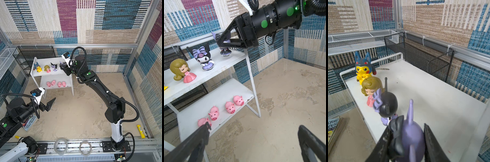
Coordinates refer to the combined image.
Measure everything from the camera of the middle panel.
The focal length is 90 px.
to point at the black-and-purple toy at [203, 57] how must the gripper move in left right and up down
Give it in cm. Count right and up as positive. Answer: [-12.4, 2.8]
Give the depth of the black-and-purple toy at [203, 57] relative to the camera. Give it in cm. Answer: 23.1
